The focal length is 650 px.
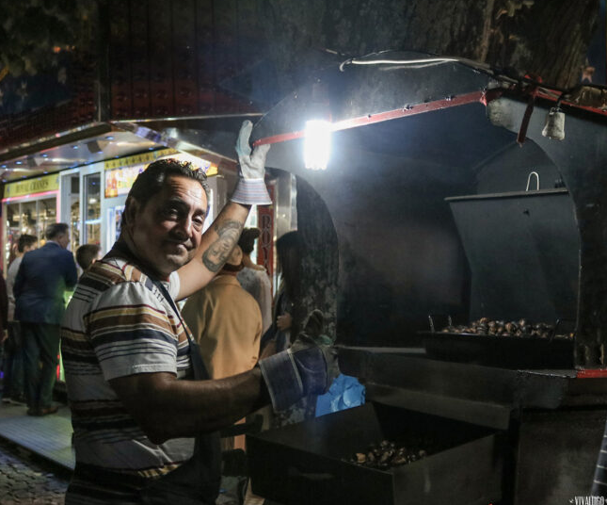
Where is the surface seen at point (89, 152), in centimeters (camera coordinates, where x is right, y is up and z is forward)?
(-370, 173, 1128)

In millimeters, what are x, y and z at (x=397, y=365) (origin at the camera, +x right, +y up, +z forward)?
(486, -581, 3374)

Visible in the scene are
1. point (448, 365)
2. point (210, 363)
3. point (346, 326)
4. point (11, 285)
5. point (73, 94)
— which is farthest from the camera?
point (11, 285)

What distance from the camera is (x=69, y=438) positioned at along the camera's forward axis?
8.23 metres

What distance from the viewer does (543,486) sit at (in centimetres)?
280

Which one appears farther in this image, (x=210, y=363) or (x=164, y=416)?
(x=210, y=363)

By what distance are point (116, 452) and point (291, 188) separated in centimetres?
607

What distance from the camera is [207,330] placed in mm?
5220

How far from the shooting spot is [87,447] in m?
2.18

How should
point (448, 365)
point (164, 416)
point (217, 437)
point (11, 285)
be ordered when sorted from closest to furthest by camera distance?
1. point (164, 416)
2. point (217, 437)
3. point (448, 365)
4. point (11, 285)

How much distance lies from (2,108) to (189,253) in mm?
11589

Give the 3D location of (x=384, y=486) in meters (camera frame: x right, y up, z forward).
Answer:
(0.30, -0.87, 2.44)

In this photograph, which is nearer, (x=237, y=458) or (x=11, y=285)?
(x=237, y=458)

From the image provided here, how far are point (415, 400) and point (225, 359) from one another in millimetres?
2277

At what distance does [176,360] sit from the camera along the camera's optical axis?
222 cm

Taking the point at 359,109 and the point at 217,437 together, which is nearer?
the point at 217,437

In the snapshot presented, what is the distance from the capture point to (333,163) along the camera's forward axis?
13.4 feet

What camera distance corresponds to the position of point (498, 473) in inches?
109

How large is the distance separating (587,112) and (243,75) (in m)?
5.75

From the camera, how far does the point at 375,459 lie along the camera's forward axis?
306cm

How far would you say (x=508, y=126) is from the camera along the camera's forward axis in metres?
2.78

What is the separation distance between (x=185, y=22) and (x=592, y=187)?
6515mm

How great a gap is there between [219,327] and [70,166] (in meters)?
9.45
